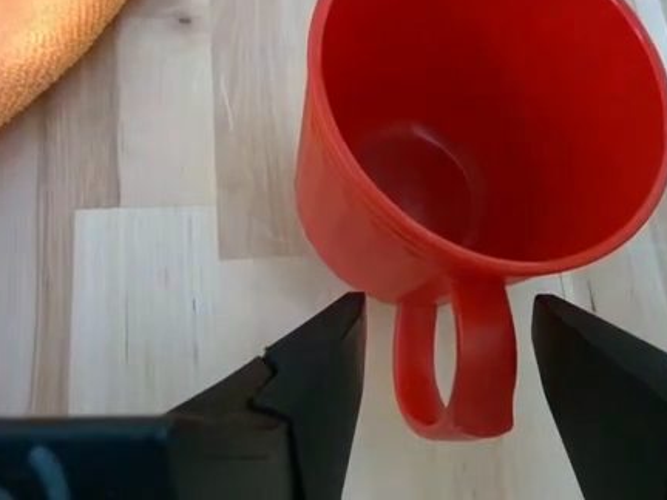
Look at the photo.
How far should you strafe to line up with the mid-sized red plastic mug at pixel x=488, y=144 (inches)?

right by 0.7in

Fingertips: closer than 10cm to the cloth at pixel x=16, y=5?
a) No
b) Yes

a

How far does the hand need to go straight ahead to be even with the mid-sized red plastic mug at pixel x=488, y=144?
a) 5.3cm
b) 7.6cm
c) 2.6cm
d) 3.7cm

b

